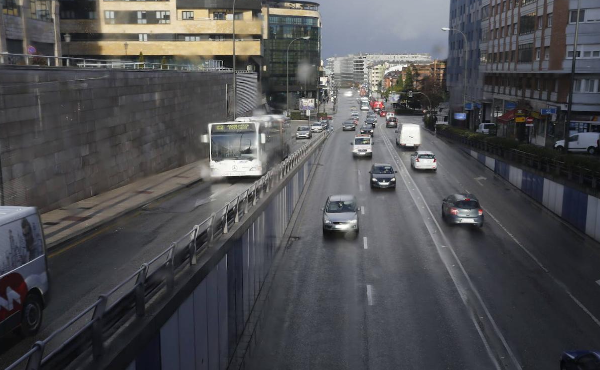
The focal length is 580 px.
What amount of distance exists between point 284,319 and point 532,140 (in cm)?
5027

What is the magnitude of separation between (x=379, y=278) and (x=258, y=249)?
422 centimetres

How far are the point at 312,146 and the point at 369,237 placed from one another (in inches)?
900

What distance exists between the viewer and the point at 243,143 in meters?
27.4

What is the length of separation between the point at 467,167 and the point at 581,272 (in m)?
27.5

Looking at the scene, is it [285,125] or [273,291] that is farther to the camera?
[285,125]

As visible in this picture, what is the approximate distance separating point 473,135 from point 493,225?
104ft

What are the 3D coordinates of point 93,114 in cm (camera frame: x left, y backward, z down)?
(817, -2315, -279)

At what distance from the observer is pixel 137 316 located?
8276mm

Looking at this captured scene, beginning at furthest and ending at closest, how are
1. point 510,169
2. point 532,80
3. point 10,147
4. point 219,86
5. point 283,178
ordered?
point 532,80
point 219,86
point 510,169
point 283,178
point 10,147

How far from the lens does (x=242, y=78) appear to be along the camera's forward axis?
58.6m

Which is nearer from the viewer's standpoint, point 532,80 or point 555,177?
point 555,177

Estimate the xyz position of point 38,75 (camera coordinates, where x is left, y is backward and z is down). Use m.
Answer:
(8.34, -18.67, -3.48)

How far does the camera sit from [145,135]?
29.5 m

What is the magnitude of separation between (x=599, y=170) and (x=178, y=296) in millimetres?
22089

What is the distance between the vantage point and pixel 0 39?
24.2 m

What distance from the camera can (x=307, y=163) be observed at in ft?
134

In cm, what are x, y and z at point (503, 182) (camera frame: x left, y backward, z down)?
(-1364, -3915, -15)

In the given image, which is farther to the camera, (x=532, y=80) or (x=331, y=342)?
(x=532, y=80)

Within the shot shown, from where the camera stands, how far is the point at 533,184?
3315 centimetres

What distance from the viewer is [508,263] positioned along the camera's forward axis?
68.2 ft

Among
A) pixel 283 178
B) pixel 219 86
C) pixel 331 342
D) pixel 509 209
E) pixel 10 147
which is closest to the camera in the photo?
pixel 331 342

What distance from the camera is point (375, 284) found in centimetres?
1868
